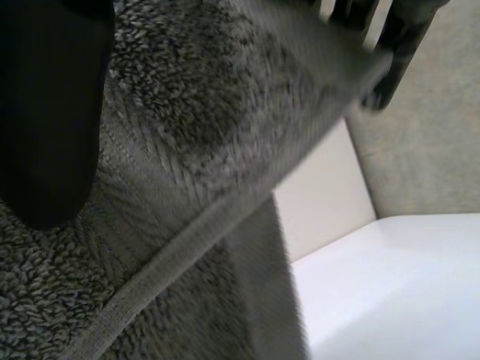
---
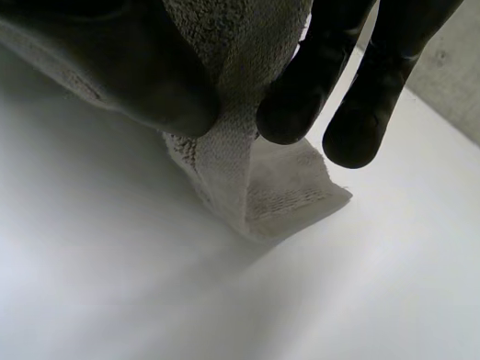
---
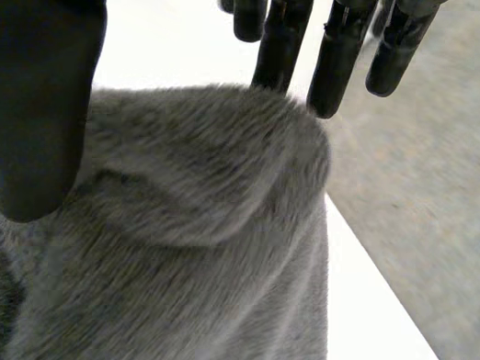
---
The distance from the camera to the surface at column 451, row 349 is 596 millimetres.
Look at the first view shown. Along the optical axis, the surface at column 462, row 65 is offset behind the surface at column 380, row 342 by 211 millimetres.
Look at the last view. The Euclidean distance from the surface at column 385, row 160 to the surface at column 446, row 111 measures 147 millimetres.
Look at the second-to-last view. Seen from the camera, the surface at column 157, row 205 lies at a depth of 278 millimetres.
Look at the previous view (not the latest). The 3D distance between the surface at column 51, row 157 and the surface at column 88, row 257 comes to 87 millimetres.
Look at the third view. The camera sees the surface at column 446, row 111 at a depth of 700 millimetres.
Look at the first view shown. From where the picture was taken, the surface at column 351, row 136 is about 790 millimetres away.
